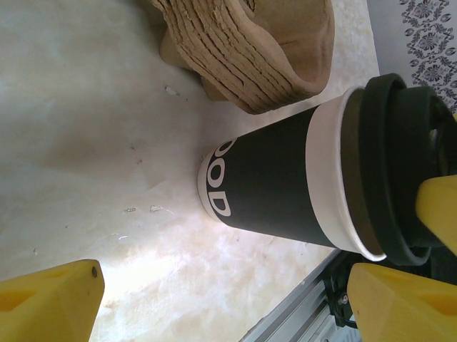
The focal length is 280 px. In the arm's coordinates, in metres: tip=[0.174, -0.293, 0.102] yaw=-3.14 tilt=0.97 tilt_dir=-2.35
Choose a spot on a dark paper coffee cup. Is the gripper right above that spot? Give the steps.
Dark paper coffee cup: pixel (275, 184)
Where the gripper would land: (111, 252)
Offset right in the image ≈ 0.045 m
Offset up in the image ≈ 0.037 m
Image right, in the arm's axes = (cos(yaw), sin(yaw)) = (cos(-3.14), sin(-3.14)) = (-1.000, -0.002)
Image up, in the arm's axes = (-sin(yaw), cos(yaw)) = (0.002, -1.000)
Move = offset right · image right + offset up · image up = 0.045 · (-1.000, -0.002) + 0.037 · (0.002, -1.000) = (-0.045, -0.037) m
Target = tip + move = (0.174, -0.293) + (-0.045, -0.037) = (0.129, -0.330) m
Distance to move = √((-0.045)² + (-0.037)²) = 0.058 m
Lined up (within 0.02 m)? 0.058 ≥ 0.02, so no
